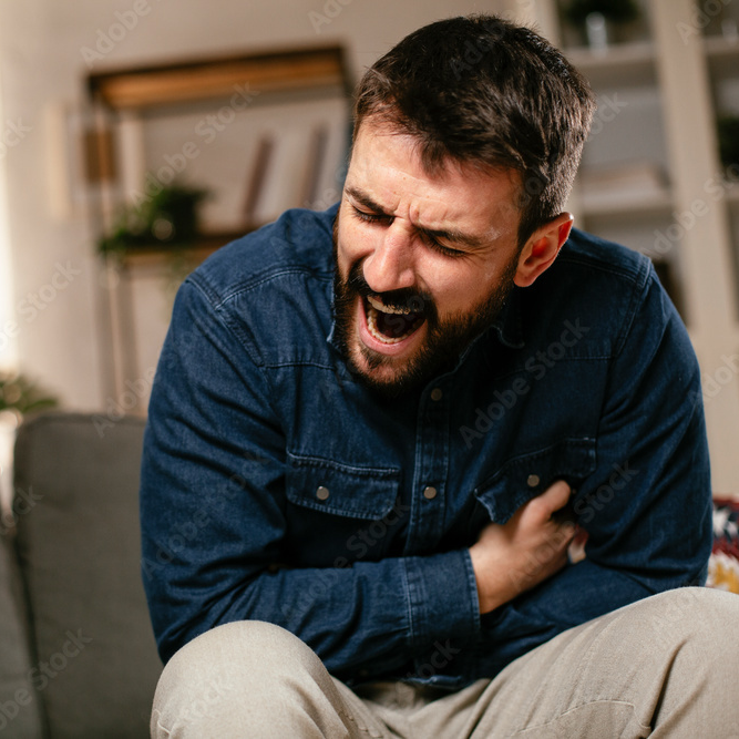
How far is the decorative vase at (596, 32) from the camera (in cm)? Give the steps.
Endpoints: (595, 11), (598, 52)
True size ≈ 12.8 cm
Apparent size = √((598 - 595)² + (52 - 11)²) = 41 px
Focal length ≈ 890 px
Distance from the camera = focal length × true size / apparent size = 890 × 12.8 / 41 = 277.9 cm
